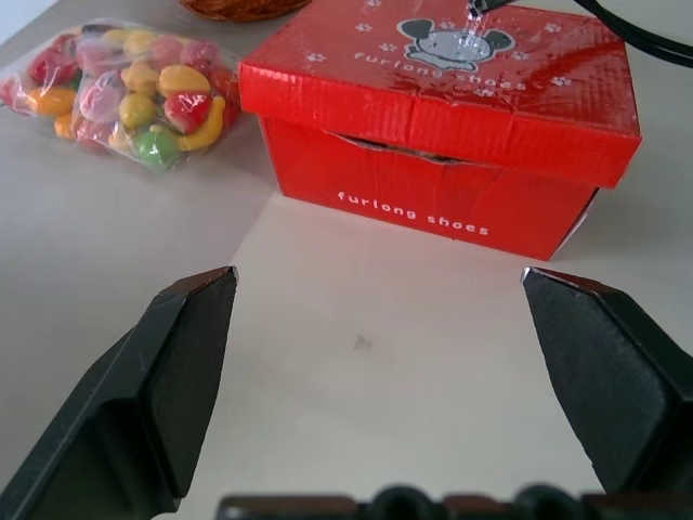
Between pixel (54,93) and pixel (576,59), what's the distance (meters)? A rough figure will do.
~0.37 meters
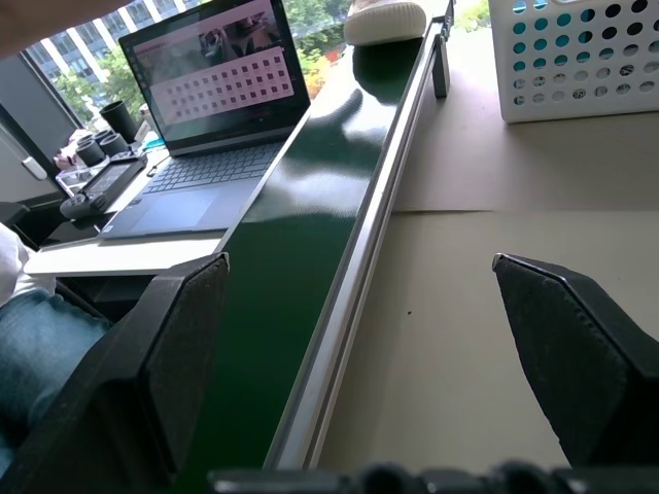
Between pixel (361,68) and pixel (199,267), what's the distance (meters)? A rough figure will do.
~0.35 meters
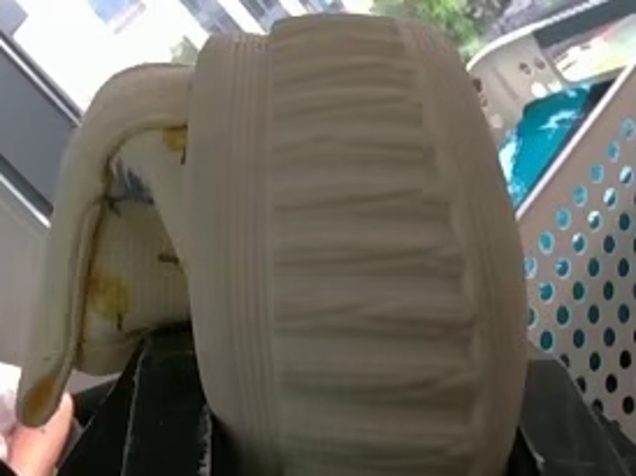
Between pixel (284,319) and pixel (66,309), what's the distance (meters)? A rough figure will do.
~0.03 meters
